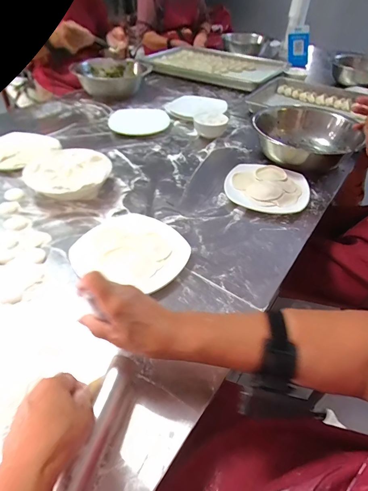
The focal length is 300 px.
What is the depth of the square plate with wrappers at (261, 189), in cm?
68.5
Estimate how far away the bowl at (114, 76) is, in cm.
110.9
